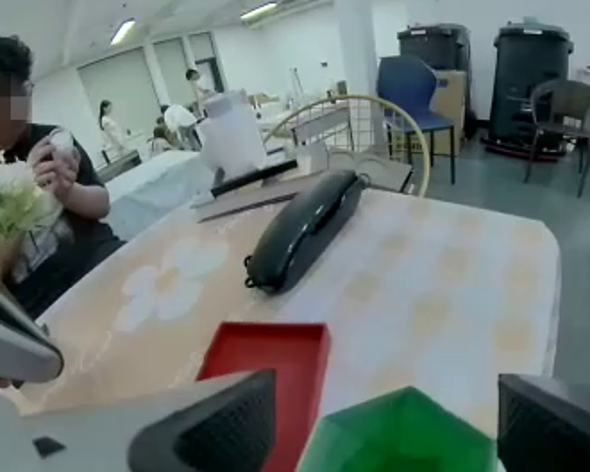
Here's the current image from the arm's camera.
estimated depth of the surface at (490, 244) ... 0.2 m
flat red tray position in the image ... (294, 390)
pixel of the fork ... Can't see any fork
